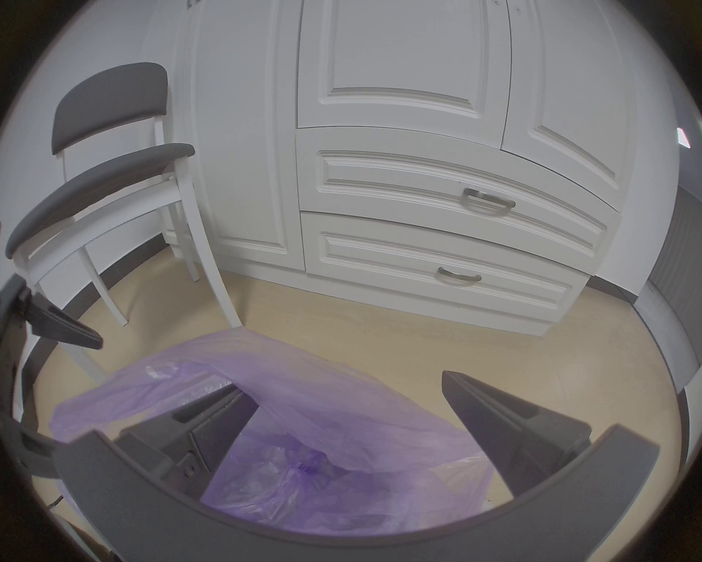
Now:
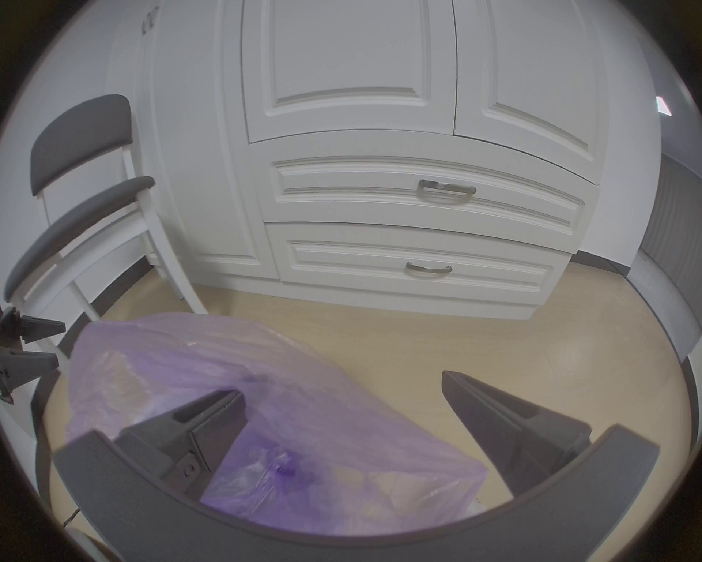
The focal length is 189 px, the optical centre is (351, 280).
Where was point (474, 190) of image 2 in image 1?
[513, 204]
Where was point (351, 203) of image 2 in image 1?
[394, 202]
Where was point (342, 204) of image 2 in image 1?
[385, 201]
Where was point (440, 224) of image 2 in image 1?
[476, 232]
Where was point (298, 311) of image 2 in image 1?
[320, 306]
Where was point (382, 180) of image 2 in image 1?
[429, 183]
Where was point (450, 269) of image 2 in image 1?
[479, 278]
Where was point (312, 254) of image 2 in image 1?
[345, 249]
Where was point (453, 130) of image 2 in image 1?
[501, 145]
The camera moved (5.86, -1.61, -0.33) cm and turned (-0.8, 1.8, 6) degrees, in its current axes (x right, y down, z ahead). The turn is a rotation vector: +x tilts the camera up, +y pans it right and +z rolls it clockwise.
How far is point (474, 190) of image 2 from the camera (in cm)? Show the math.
In image 1: (513, 204)
Lens distortion: too large to triangulate
Depth by eye: about 29.1 cm
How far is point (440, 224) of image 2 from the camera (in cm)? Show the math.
In image 1: (476, 232)
Lens distortion: too large to triangulate
Depth by eye: about 35.3 cm
